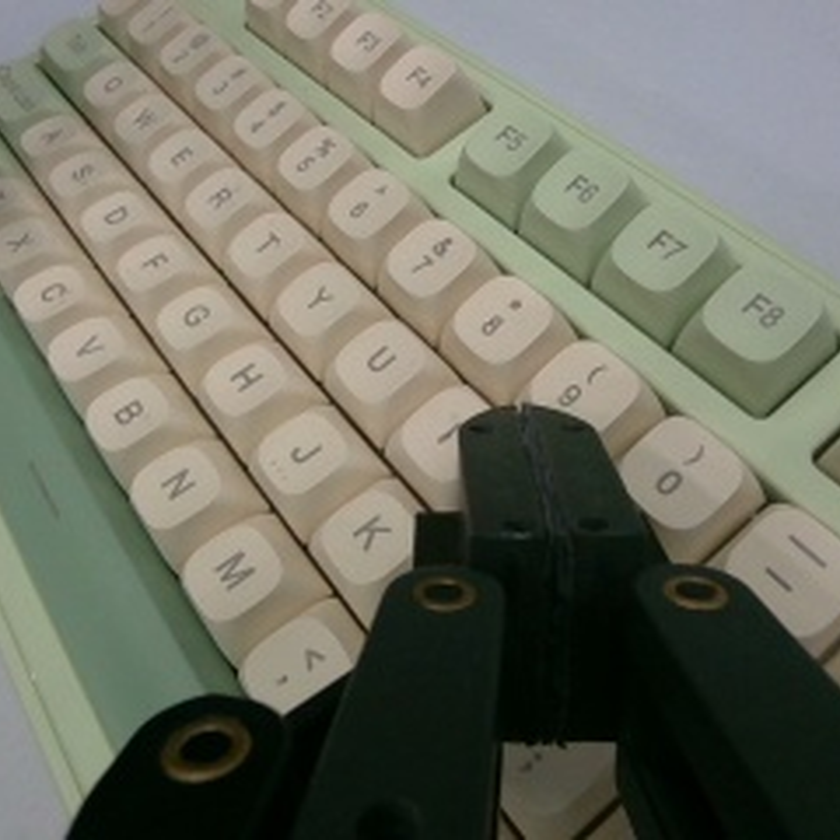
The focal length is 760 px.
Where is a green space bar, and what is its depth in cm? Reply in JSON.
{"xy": [148, 663], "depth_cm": 10.9}
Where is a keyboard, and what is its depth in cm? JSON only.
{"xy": [267, 243], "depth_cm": 14.6}
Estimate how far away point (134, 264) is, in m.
0.149
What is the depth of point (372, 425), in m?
0.124
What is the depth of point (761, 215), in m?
0.172
